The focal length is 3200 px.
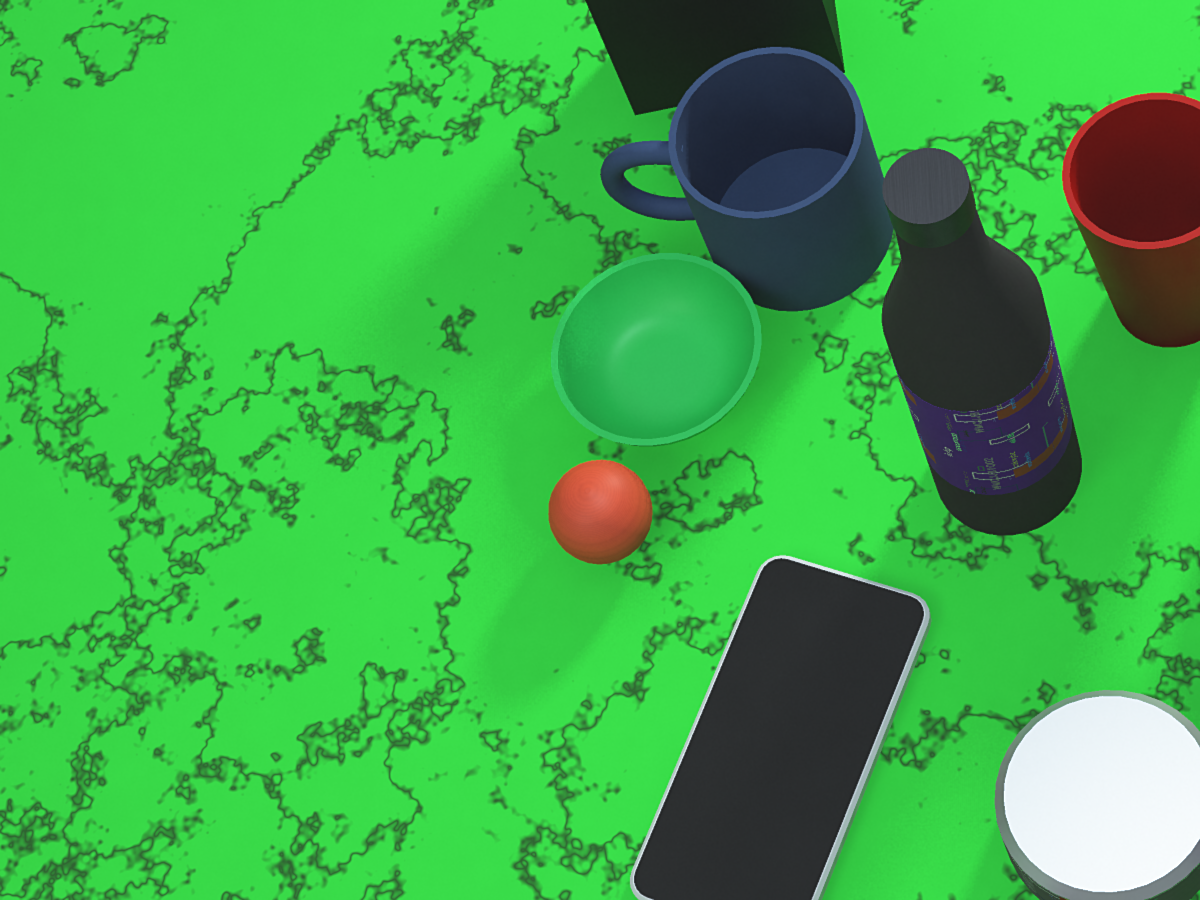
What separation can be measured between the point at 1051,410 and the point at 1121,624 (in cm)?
10.0

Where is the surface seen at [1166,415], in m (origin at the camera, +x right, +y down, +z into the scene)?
(0.229, -0.014, 1.293)

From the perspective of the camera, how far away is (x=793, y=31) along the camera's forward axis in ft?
4.481

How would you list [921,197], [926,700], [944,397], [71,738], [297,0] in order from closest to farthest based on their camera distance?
[921,197] < [944,397] < [926,700] < [71,738] < [297,0]

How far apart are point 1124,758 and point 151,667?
41.6cm

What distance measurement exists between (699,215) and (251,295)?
22.6 centimetres

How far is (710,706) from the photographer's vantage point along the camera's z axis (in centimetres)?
127.7

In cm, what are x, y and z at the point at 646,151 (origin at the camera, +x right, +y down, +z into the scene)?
(1.9, -12.3, 132.0)

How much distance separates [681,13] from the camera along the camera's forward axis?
1.347 metres

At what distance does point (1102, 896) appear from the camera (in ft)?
3.872

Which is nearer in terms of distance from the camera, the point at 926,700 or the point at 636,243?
the point at 926,700

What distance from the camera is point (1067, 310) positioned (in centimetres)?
132.4

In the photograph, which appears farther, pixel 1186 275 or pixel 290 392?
pixel 290 392

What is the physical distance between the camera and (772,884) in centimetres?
123.9

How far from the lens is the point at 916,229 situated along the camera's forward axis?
43.15 inches

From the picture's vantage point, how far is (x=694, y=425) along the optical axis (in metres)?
1.330

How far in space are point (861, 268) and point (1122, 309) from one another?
11.6 centimetres
